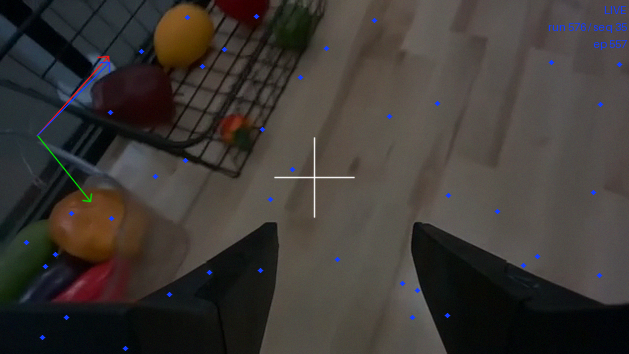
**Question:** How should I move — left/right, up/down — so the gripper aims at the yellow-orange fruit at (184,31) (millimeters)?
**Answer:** Translate 160 millimeters to the left and 90 millimeters up.

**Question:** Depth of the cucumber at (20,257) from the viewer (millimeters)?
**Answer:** It's roughly 283 millimeters from the lens.

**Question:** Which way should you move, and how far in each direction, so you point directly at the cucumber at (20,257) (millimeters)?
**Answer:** Move 277 millimeters to the left and 106 millimeters down to align with the cucumber at (20,257).

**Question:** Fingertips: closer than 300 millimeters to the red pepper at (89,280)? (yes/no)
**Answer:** yes

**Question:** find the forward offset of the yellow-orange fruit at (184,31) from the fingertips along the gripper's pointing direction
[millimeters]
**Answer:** Around 293 millimeters to go.

